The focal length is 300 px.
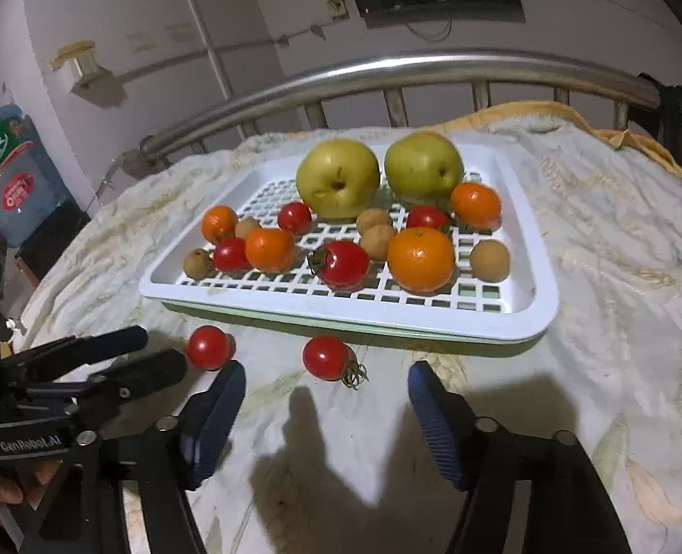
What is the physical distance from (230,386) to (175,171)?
535mm

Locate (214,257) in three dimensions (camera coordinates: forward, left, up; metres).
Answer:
(0.225, 0.102, 0.016)

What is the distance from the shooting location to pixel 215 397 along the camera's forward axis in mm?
85

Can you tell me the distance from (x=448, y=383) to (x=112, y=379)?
0.163 meters

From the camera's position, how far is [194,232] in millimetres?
280

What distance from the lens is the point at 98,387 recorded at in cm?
8.9

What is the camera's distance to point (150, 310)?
0.243 metres

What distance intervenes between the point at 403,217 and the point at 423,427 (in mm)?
186

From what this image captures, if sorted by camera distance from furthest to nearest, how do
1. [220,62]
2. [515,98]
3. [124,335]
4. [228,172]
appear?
[515,98] → [220,62] → [228,172] → [124,335]

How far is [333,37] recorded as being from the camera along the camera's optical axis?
1107 millimetres

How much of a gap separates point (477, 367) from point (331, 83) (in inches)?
17.65

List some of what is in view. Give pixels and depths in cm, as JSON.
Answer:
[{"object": "steel bed rail", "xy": [422, 65], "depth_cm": 34.6}]

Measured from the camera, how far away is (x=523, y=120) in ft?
1.101

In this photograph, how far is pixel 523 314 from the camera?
122 millimetres

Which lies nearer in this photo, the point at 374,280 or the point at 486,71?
the point at 374,280

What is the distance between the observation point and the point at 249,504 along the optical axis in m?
0.109

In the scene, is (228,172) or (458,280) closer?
(458,280)

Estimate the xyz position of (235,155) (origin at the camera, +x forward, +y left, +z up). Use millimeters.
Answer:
(450, 174, 207)
